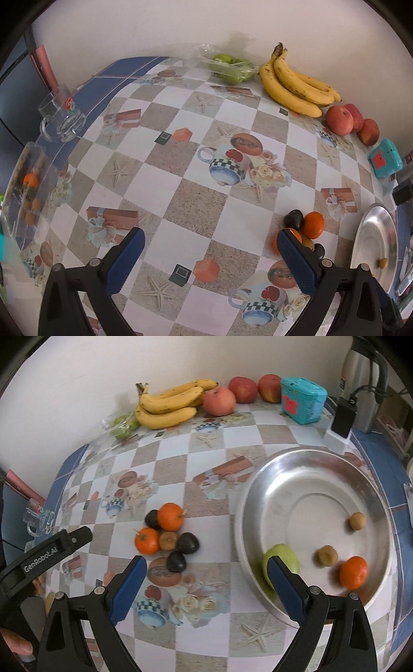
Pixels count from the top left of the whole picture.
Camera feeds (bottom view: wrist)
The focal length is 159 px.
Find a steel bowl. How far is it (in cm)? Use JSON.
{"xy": [258, 480], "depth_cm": 18.3}
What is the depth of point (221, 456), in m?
0.247
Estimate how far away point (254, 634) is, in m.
0.134
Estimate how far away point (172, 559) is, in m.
0.176
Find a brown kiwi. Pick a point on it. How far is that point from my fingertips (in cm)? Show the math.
Where the fingertips would meet: pixel (207, 557), depth ≈ 12.9 cm
Brown kiwi: pixel (168, 540), depth ≈ 18.5 cm
Ahead = object depth − fingertip depth = 18.5 − 12.9 = 5.6 cm
Right of the fingertips ≈ -4.6 cm
Down from the fingertips ≈ -0.4 cm
Distance = √(ahead² + right² + down²) = √(5.6² + (-4.6)² + (-0.4)²) = 7.3 cm
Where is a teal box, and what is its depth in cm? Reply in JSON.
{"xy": [302, 400], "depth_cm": 19.3}
